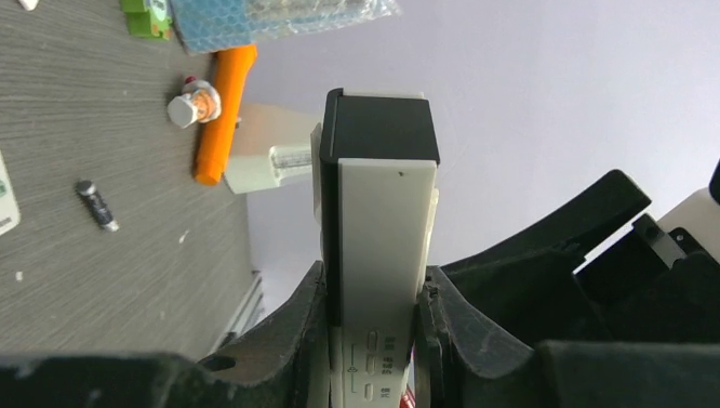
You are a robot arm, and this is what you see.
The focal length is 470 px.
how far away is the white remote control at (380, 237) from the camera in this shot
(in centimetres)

9.8 centimetres

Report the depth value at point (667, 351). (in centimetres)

3.3 centimetres

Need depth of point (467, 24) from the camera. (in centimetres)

76.9 centimetres

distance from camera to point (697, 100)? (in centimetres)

79.8 centimetres

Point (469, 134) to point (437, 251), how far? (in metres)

0.216 metres

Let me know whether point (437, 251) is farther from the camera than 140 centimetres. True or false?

False

